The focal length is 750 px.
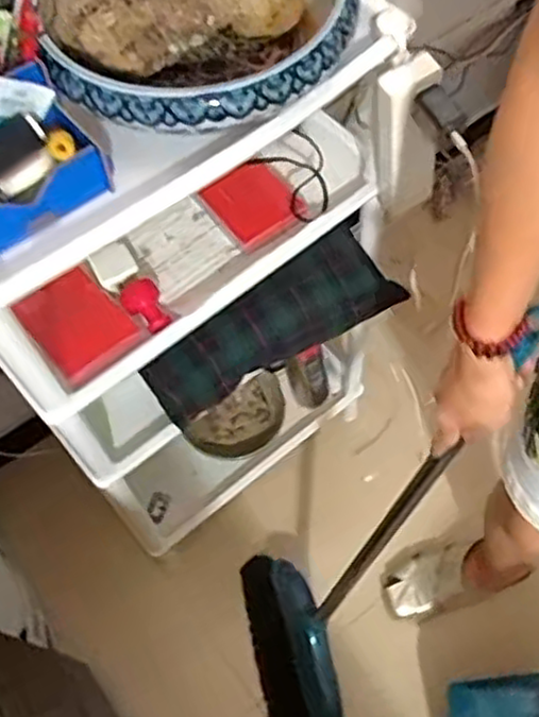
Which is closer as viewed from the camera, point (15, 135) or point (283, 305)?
point (15, 135)

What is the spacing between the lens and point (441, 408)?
0.62 meters

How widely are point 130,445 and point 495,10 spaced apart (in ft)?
3.38

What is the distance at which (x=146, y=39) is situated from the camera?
0.61 meters

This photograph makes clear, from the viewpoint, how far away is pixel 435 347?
1.38m

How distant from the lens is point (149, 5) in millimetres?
593

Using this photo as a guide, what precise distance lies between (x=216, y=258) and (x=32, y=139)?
0.846ft

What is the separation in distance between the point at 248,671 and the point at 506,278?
0.92 meters

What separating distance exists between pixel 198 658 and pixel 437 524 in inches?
17.60

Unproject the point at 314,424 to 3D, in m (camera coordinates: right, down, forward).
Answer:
(0.081, 0.115, 1.312)

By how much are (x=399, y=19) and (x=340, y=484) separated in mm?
893

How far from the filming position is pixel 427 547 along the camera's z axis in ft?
4.16

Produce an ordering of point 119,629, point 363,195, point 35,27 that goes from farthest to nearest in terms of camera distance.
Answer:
point 119,629 > point 363,195 > point 35,27

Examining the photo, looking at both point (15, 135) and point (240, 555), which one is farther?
point (240, 555)

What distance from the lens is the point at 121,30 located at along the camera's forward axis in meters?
0.60

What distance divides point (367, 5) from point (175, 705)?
1013 mm

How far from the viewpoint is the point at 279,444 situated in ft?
4.22

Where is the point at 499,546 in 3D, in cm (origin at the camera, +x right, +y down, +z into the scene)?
(33.1, 26.9, 106.6)

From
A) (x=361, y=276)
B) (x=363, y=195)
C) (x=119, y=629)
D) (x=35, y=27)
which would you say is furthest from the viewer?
(x=119, y=629)

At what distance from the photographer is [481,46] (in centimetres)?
138.0

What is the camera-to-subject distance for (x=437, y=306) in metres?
1.37

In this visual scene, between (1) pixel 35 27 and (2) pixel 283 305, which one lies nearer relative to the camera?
(1) pixel 35 27

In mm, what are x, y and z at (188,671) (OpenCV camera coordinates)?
(-123, 492, 1197)
